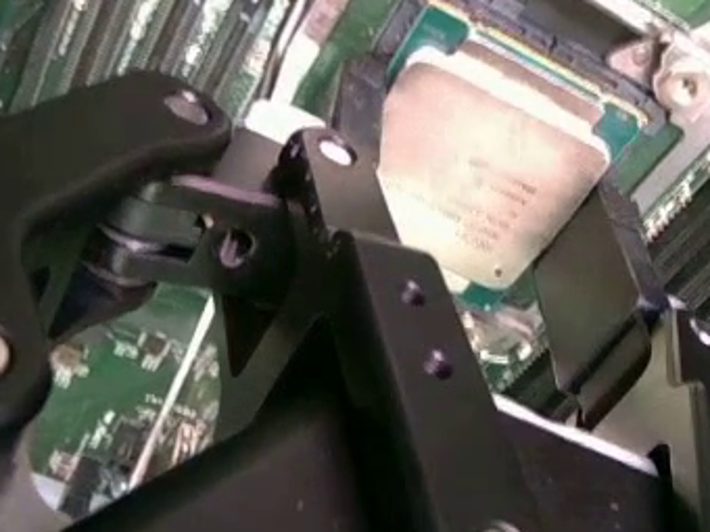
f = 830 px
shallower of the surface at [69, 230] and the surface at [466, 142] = The surface at [69, 230]
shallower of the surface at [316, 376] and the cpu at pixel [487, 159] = The surface at [316, 376]
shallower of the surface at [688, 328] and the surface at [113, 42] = The surface at [688, 328]
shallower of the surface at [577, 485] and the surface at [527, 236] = The surface at [577, 485]
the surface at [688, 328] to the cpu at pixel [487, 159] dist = 47 millimetres
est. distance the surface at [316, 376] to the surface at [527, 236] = 73 millimetres
